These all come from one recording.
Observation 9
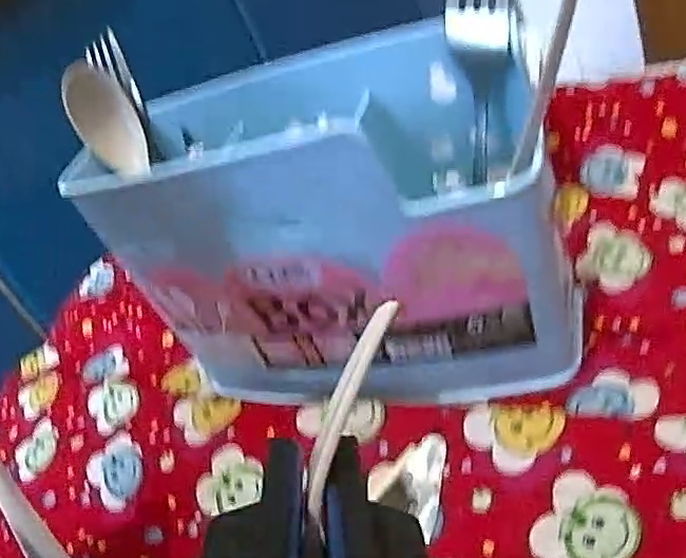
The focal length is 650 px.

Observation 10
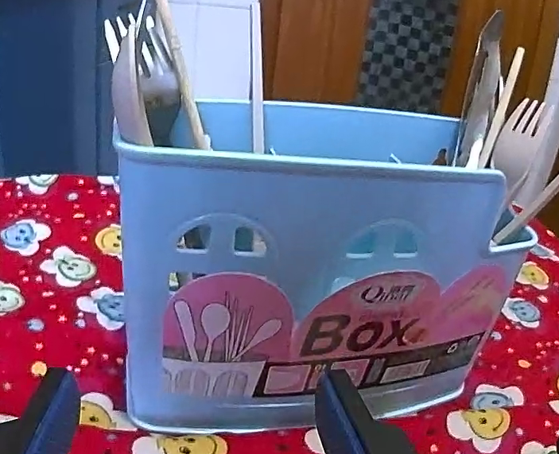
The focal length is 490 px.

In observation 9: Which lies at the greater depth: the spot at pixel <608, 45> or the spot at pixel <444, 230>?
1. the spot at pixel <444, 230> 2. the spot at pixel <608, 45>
2. the spot at pixel <608, 45>
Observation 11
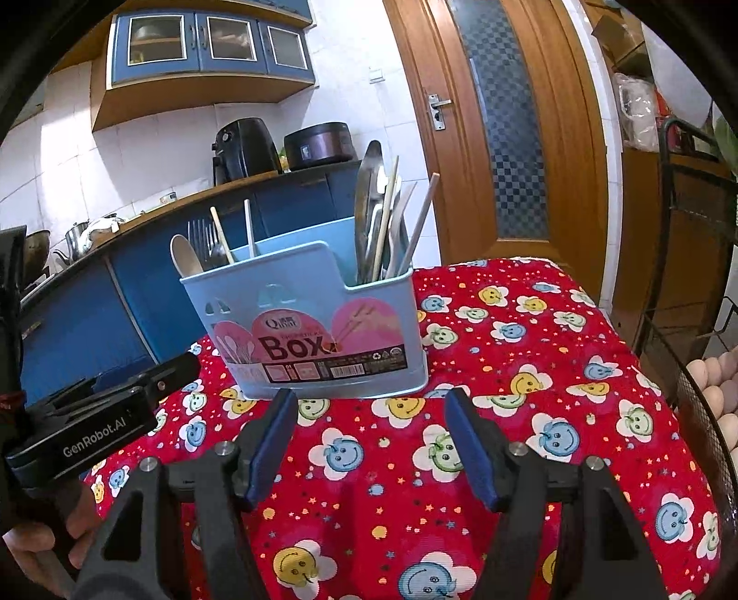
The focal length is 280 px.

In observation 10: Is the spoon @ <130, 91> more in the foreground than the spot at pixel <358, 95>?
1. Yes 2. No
1. Yes
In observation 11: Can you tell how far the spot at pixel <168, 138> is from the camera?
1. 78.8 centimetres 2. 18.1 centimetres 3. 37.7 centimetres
1. 78.8 centimetres
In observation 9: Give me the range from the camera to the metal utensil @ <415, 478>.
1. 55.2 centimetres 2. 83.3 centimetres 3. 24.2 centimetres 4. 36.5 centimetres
3. 24.2 centimetres
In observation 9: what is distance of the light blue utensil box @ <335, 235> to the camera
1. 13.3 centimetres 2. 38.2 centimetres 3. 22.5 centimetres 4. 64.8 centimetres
3. 22.5 centimetres
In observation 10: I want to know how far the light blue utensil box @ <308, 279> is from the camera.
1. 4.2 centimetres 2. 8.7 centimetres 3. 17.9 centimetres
3. 17.9 centimetres
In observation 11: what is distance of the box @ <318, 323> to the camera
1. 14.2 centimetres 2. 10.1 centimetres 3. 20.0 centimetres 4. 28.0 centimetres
3. 20.0 centimetres
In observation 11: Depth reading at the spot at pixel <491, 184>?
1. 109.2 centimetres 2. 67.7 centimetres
1. 109.2 centimetres
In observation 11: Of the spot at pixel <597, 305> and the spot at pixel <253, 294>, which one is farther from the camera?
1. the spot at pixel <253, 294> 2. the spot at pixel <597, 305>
2. the spot at pixel <597, 305>
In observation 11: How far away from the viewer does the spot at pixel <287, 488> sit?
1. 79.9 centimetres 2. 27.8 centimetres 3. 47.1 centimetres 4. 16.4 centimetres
4. 16.4 centimetres
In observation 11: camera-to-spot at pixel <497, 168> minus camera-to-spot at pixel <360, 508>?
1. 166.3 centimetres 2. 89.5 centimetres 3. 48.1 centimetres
2. 89.5 centimetres
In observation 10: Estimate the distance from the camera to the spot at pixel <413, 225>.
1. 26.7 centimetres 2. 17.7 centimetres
2. 17.7 centimetres
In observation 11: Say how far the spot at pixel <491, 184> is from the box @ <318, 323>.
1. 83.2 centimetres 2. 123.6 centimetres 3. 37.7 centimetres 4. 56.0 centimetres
2. 123.6 centimetres
